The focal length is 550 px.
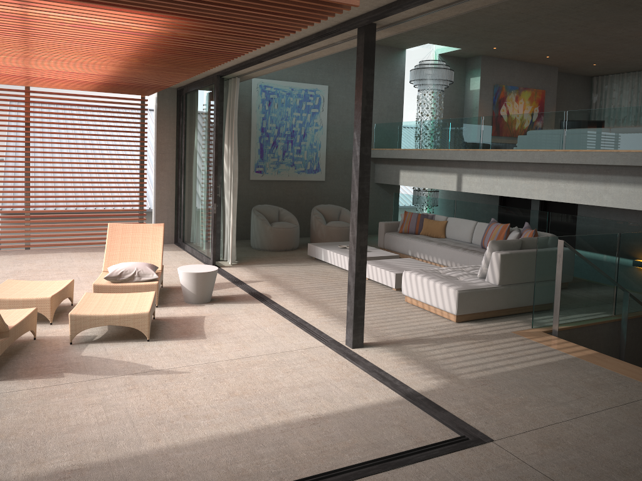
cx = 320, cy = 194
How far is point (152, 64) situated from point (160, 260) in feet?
7.87

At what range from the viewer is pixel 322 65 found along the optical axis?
11.8 metres

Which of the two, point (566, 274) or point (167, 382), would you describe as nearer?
point (167, 382)

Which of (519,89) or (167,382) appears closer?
(167,382)

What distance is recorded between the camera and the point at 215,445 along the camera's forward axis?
336cm

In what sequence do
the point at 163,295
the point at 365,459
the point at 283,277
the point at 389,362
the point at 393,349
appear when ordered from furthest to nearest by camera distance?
1. the point at 283,277
2. the point at 163,295
3. the point at 393,349
4. the point at 389,362
5. the point at 365,459

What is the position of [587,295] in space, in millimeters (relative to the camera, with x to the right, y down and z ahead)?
(3016, 1149, 6278)

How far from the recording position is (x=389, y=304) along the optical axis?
6667mm

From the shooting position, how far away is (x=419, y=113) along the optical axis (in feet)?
43.6

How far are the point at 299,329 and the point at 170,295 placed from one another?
199 cm

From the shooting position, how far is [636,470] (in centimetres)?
320

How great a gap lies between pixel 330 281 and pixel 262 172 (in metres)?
4.15

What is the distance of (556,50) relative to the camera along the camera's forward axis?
12.4 metres

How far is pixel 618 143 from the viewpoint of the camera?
7341 millimetres

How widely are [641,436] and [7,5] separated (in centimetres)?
526

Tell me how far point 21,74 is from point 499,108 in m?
10.4

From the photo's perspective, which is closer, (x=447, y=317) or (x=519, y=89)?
(x=447, y=317)

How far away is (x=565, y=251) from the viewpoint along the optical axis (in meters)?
6.05

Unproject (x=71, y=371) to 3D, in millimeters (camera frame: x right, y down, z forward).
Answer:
(-1985, 1408, 4403)

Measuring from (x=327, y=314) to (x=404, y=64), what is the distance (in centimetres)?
818

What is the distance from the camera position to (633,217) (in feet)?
29.4

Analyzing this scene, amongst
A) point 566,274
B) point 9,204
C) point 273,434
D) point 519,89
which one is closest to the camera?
point 273,434

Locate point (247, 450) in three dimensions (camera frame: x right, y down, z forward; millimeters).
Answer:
(-437, 1535, 3311)
